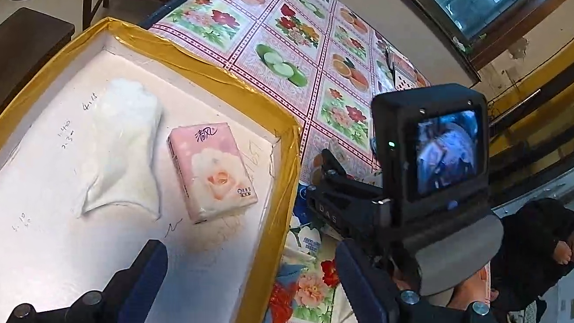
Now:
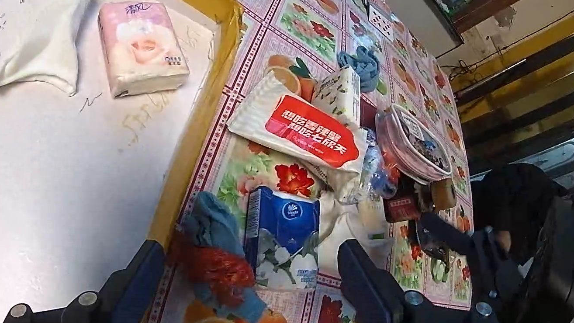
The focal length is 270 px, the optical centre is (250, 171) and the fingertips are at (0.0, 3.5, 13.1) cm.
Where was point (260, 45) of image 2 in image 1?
[306, 146]
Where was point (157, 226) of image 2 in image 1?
out of view
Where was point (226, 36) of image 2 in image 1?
[287, 157]
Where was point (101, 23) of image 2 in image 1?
[173, 149]
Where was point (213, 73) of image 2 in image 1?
[277, 195]
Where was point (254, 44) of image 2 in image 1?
[301, 147]
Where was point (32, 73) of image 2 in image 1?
[115, 200]
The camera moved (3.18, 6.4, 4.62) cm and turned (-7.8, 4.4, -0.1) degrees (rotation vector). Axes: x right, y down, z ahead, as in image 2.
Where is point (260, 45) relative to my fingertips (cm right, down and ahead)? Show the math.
In image 1: (306, 146)
Lens distortion: too large to triangulate
Depth by eye ≈ 26.9 cm
Right of the camera ≈ 1.1 cm
Down from the camera ≈ -13.6 cm
From the fingertips = (right, down, depth) - fingertips = (1.1, -13.6, 26.9) - (0.0, 3.5, 13.1) = (1.1, -17.1, 13.8) cm
Between the fingers? no
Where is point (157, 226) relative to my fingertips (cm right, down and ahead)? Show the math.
In image 1: out of view, so can't triangulate
Depth by eye ≈ 15.8 cm
Right of the camera ≈ -5.7 cm
Down from the camera ≈ 3.4 cm
From the fingertips = (right, down, depth) - fingertips = (-5.7, 3.4, 15.8) - (0.0, 3.5, 13.1) = (-5.7, -0.1, 2.7) cm
Between the fingers? no
